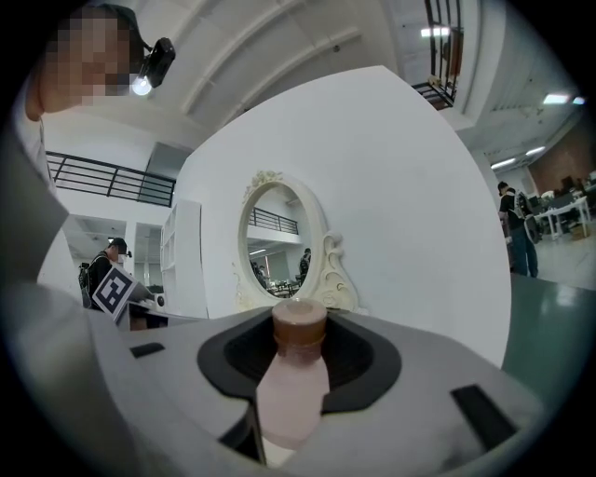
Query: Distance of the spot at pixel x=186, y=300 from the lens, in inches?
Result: 40.5 inches
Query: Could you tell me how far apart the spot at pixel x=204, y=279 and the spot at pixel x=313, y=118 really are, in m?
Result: 1.564 meters
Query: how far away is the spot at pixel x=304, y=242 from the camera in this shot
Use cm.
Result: 59.9 centimeters
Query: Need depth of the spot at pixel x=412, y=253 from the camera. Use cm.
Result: 38.1 centimeters
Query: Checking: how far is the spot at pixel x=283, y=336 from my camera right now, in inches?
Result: 3.1 inches
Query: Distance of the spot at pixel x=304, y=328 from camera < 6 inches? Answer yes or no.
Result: Yes
